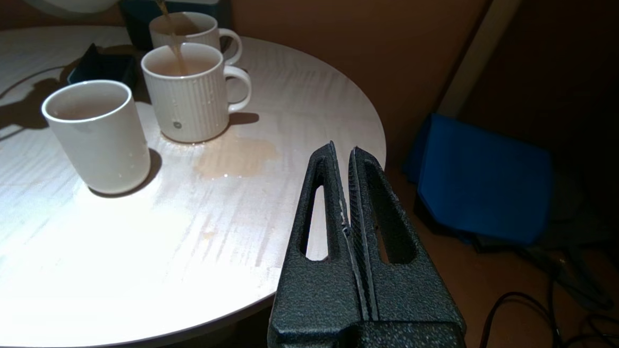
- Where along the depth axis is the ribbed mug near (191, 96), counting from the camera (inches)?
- 15.3 in
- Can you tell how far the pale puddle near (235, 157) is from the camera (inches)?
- 16.5 in
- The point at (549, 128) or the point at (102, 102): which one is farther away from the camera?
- the point at (549, 128)
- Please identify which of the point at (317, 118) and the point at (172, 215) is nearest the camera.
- the point at (172, 215)
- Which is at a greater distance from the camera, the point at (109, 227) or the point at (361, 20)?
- the point at (361, 20)
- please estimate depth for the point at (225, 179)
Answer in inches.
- 15.3 in
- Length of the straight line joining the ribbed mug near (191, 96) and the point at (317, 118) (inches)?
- 7.0 in
